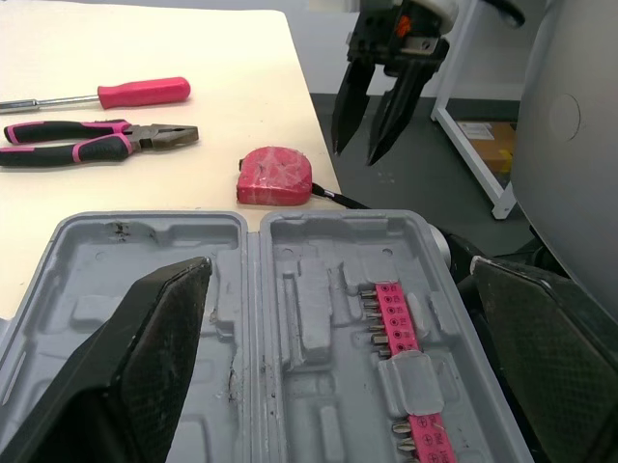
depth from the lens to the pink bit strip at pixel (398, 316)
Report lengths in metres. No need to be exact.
0.22 metres
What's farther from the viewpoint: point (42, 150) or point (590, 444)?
Point (42, 150)
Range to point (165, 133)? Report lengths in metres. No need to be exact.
0.33 metres
